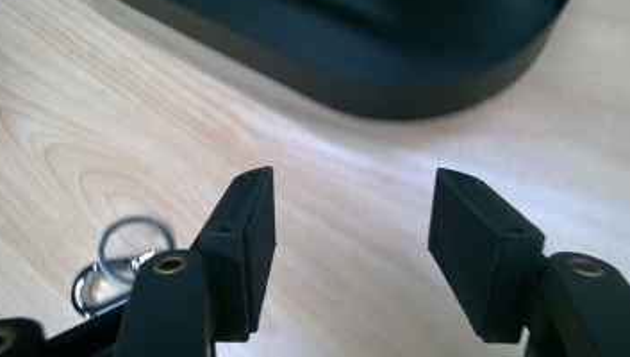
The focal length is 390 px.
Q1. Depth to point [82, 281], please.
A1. 17.4 cm

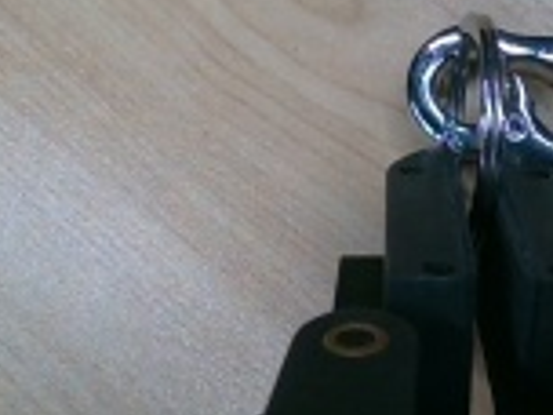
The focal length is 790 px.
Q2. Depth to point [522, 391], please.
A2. 7.6 cm

